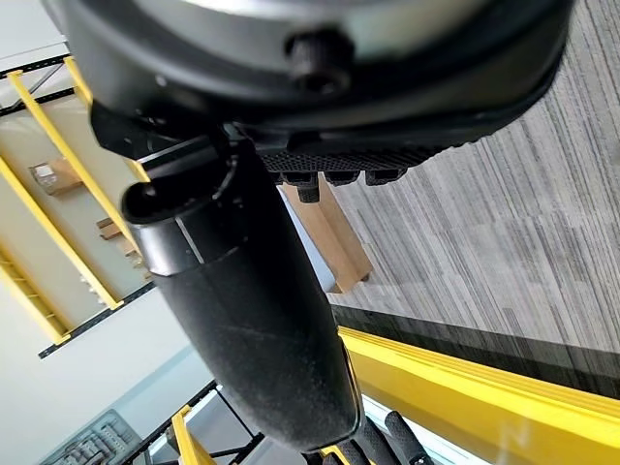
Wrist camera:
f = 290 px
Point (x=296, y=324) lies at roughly 6.4 centimetres from the camera.
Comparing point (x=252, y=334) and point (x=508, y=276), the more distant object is point (x=508, y=276).
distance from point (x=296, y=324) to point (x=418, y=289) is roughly 106.6 centimetres
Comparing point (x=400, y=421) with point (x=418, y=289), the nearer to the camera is point (x=400, y=421).
